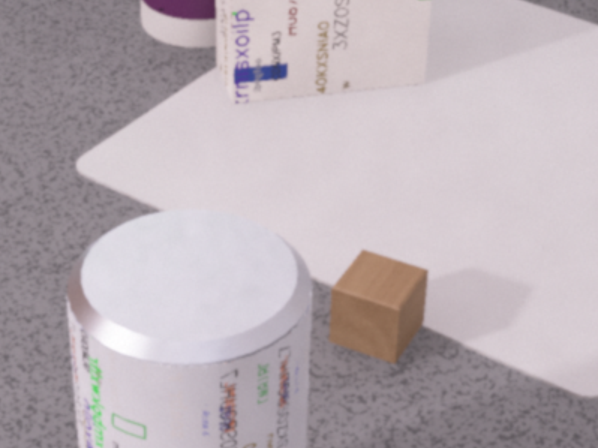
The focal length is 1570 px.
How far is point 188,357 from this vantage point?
399 mm

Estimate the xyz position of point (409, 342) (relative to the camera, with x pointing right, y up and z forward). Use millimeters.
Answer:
(41, -44, 586)

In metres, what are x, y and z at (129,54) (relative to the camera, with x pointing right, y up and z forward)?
(-0.081, 0.081, 0.758)

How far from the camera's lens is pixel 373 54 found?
723 millimetres

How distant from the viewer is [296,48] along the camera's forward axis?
2.335ft

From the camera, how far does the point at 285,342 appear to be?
1.348ft

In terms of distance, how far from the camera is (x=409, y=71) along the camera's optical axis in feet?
2.41

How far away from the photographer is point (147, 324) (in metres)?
0.41

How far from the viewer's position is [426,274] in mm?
581

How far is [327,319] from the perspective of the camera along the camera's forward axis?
600mm
